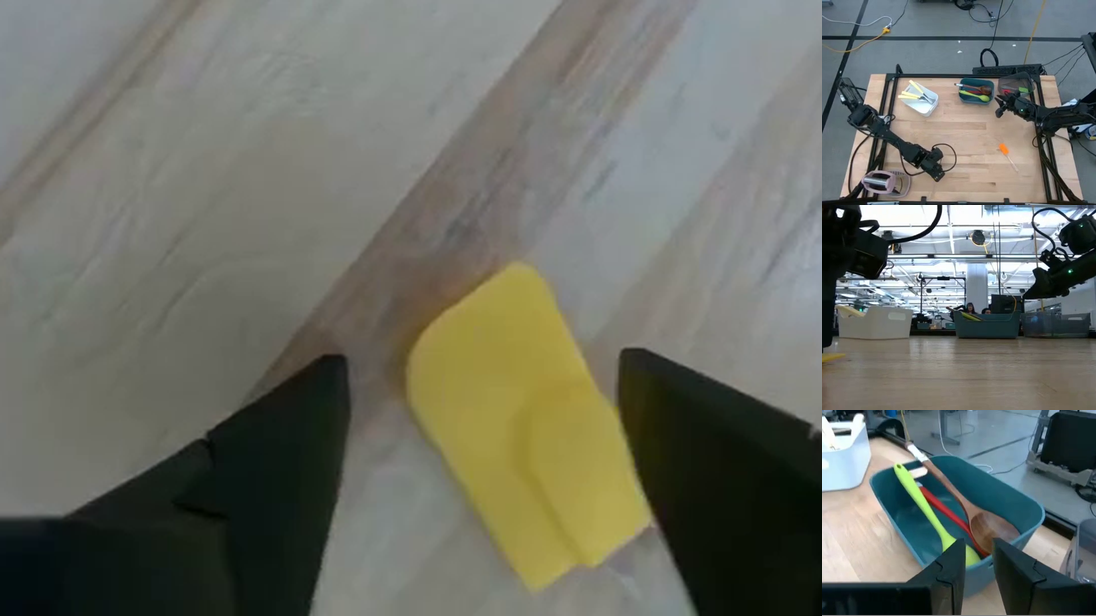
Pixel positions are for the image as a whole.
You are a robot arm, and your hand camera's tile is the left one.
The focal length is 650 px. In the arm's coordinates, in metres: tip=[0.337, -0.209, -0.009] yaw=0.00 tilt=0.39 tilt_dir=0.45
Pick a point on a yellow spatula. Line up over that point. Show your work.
Yellow spatula: pixel (526, 433)
Where the gripper would land: (474, 373)
Offset right in the image ≈ 0.005 m
Offset up in the image ≈ -0.008 m
Image right, in the arm's axes = (cos(yaw), sin(yaw)) = (cos(0.00), sin(0.00)) = (1.000, 0.000)
Image up, in the arm's axes = (-sin(yaw), cos(yaw)) = (0.000, 1.000)
Move = offset right × image right + offset up × image up = 0.005 × (1.000, 0.000) + (-0.008) × (0.000, 1.000) = (0.005, -0.008) m
Target = tip + move = (0.337, -0.209) + (0.005, -0.008) = (0.342, -0.217) m
Length of the move = √(0.005² + (-0.008)²) = 0.009 m
Lined up before moving (within 0.02 m)? 0.009 < 0.02, so yes
